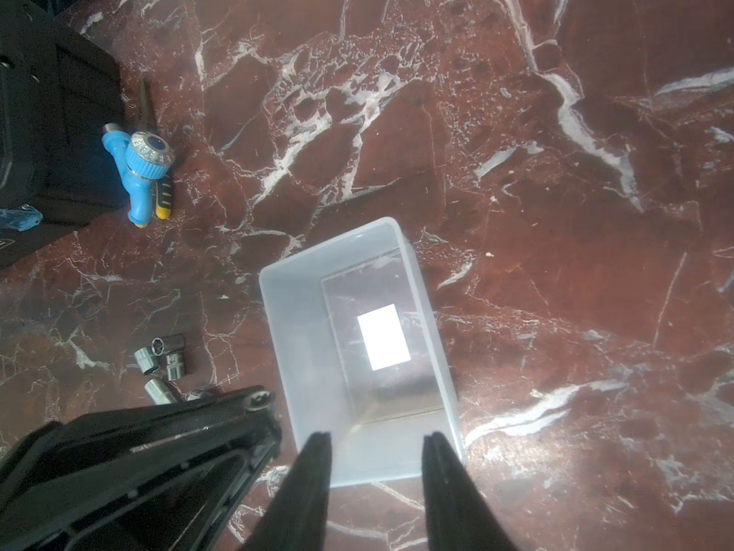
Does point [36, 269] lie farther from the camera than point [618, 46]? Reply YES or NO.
YES
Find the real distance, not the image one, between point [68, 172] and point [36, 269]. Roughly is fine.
approximately 243 mm
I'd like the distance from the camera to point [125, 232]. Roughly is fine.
approximately 389 mm
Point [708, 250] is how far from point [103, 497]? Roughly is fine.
approximately 326 mm
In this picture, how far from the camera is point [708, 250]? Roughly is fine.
approximately 192 mm
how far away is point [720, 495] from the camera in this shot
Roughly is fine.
approximately 189 mm
